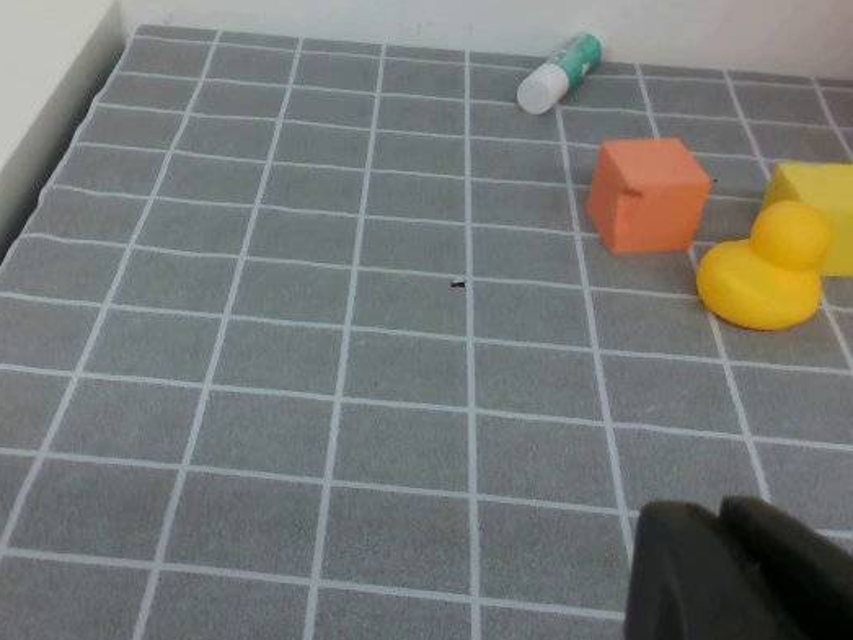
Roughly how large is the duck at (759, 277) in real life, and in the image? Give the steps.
Actual span ≈ 5.0 cm
Opposite edges: (750, 328), (772, 205)
Span in pixels = √((772 - 750)² + (328 - 205)²) = 125 px
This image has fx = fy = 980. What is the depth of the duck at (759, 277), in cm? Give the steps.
Depth = focal length · actual span / span in pixels = 980 · 5.0 / 125 = 39.2 cm
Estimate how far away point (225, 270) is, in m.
0.427
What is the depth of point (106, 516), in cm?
32.6
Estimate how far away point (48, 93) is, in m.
0.515
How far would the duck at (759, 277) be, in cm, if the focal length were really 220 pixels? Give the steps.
Depth = focal length · actual span / span in pixels = 220 · 5.0 / 125 = 8.8 cm
